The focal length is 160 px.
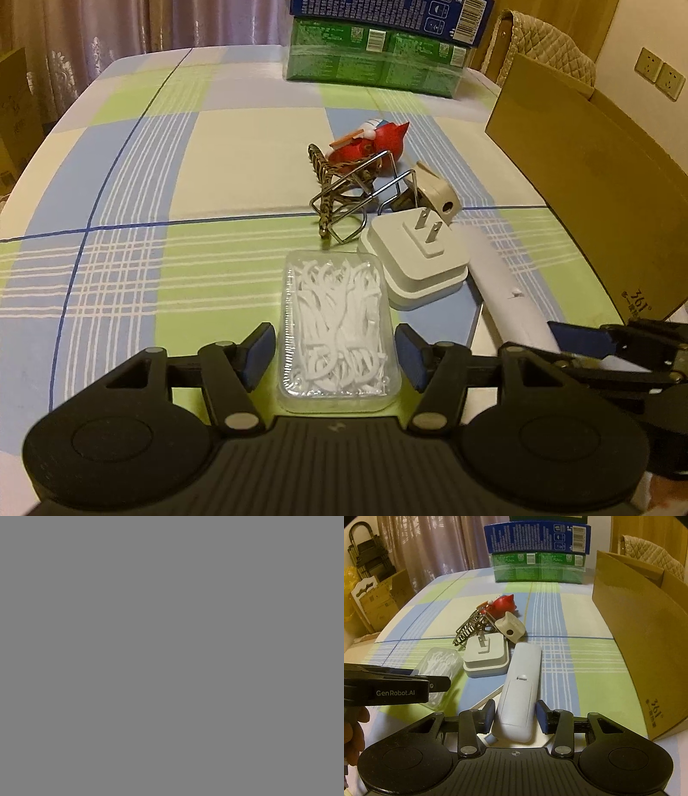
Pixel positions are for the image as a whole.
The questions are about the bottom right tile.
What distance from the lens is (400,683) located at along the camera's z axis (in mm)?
99

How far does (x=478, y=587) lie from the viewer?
438 mm

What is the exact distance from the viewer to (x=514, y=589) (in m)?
0.399

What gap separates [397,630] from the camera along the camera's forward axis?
1.119 feet

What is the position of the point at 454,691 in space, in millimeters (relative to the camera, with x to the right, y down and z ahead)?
(-84, 36, 206)

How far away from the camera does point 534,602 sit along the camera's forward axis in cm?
34.1

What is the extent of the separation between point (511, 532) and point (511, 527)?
16mm

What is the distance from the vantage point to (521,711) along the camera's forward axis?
5.32 inches

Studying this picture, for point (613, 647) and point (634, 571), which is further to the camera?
point (613, 647)

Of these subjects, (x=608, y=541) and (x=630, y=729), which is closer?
(x=630, y=729)

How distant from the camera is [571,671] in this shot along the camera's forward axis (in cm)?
21.2

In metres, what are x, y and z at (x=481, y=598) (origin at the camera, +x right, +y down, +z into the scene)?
(-0.088, -0.172, 0.384)

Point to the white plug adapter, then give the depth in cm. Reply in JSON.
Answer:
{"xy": [486, 656], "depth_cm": 20.6}

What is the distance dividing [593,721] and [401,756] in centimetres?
9.5

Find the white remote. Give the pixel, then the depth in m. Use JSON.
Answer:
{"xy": [519, 692], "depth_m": 0.149}

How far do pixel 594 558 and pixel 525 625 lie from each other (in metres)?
0.710

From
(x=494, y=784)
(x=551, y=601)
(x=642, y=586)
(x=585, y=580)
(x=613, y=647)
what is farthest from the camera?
(x=585, y=580)

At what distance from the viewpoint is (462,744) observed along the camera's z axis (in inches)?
2.38

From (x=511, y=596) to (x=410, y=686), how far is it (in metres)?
0.234
